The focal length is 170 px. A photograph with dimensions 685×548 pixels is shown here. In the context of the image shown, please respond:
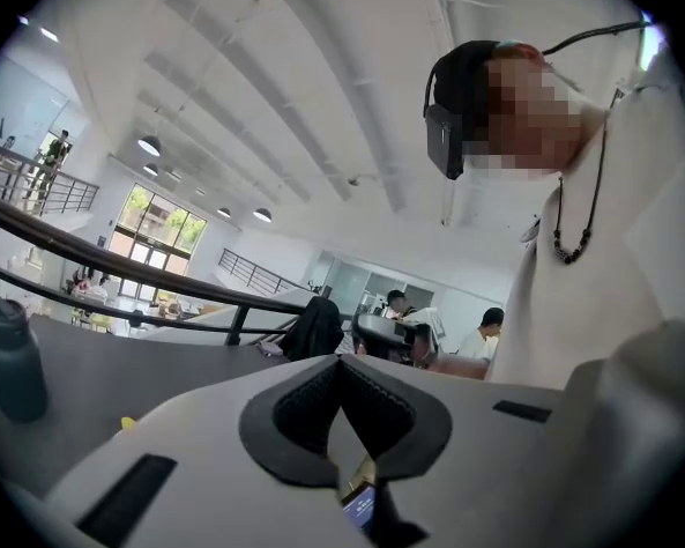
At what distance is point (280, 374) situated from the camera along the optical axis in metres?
0.082

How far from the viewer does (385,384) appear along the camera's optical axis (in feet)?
0.250

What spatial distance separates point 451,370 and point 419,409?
329mm

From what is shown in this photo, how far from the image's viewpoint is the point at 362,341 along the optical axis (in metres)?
0.269

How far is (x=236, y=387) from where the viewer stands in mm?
65

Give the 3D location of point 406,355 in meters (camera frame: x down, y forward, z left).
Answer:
(0.144, 0.286, -0.113)

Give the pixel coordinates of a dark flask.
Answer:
[8,362]

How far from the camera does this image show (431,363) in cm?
28.3

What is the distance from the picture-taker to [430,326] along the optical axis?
0.286m

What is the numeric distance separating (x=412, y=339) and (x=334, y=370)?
0.231m

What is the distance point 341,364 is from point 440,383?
56 millimetres

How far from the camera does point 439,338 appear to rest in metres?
0.294

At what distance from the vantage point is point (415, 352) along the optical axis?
0.914ft

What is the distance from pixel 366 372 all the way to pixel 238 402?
0.210 ft

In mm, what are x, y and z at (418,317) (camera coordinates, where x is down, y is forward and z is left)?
(83, 315, -145)
